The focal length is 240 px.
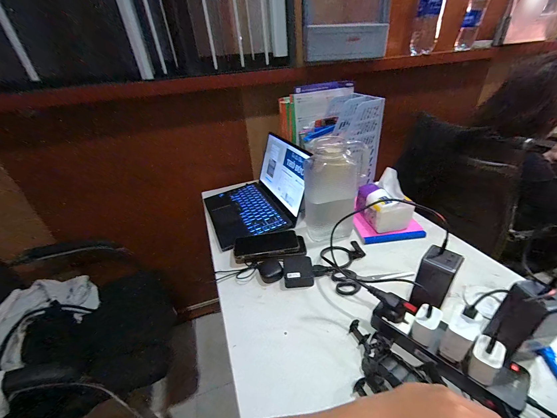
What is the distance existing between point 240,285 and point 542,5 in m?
1.719

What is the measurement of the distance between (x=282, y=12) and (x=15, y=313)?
1347 millimetres

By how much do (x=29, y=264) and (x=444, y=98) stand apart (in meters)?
1.885

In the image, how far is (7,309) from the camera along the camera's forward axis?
2.702 feet

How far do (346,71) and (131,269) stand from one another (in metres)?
1.277

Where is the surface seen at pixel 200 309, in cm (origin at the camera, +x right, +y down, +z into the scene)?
(-42.5, 54.8, 130.6)

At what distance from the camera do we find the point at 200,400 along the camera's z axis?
108.4 cm

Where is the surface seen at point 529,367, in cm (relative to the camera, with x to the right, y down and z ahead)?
(38.1, 24.1, 36.4)

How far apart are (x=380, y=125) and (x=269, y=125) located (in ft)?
1.566

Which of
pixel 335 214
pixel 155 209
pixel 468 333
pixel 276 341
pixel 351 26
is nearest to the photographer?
pixel 468 333

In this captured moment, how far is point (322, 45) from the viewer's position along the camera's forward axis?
0.836m

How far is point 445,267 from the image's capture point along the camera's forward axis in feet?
1.221

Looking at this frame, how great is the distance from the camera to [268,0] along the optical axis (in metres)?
0.760

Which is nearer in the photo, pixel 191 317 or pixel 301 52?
pixel 301 52

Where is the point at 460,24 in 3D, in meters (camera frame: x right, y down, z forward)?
(0.816, -0.828, 1.078)

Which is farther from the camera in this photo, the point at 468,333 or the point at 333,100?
the point at 333,100

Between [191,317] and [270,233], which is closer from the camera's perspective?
[270,233]

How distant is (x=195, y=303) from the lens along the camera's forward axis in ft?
4.253

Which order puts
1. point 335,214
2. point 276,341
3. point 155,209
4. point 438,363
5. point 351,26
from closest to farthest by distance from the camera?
point 438,363 < point 276,341 < point 335,214 < point 351,26 < point 155,209

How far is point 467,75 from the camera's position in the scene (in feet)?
3.552

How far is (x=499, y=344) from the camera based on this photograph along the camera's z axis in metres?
0.316

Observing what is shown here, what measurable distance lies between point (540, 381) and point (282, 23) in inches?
41.39

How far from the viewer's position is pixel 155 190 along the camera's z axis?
966 mm
